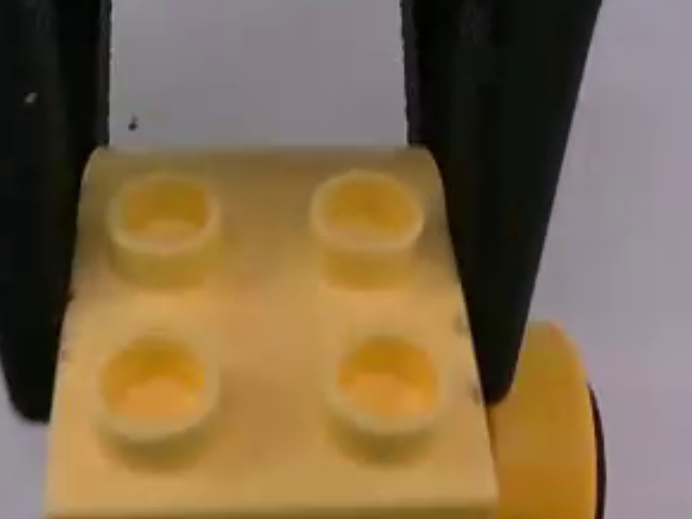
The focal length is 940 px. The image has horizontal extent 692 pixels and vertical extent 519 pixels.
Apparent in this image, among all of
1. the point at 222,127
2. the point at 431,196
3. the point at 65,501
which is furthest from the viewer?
the point at 222,127

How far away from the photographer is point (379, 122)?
0.17m

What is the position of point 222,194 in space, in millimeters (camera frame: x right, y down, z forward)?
(-11, -5, 81)

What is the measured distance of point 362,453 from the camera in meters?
0.07

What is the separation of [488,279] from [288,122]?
0.333 ft

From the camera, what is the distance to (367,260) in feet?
0.24

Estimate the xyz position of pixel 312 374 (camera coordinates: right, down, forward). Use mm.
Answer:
(-3, 9, 70)

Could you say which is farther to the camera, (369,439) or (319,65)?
(319,65)

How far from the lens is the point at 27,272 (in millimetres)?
71

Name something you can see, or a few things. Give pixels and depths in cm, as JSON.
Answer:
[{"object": "yellow blocks", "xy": [274, 496], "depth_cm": 6.4}]

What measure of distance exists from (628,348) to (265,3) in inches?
4.00

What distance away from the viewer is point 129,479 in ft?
0.21

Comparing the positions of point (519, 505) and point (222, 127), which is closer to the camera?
point (519, 505)

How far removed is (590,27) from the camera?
0.07 m

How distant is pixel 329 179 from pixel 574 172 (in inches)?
3.81

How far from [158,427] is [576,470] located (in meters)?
0.05

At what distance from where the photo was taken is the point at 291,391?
0.07m

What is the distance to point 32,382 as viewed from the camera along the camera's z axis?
0.07 metres
